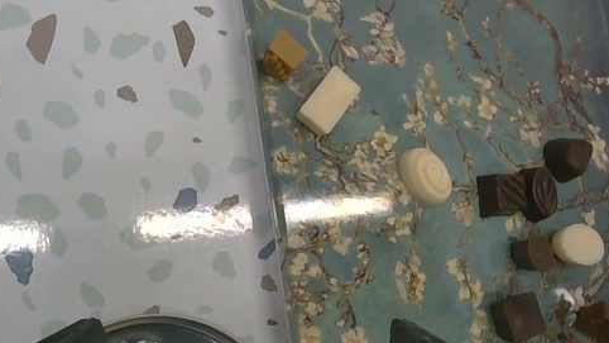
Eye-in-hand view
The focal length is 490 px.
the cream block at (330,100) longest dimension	1.5 in
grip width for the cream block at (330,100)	0.8 in
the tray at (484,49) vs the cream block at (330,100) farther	the tray
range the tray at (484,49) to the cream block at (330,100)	5.3 in
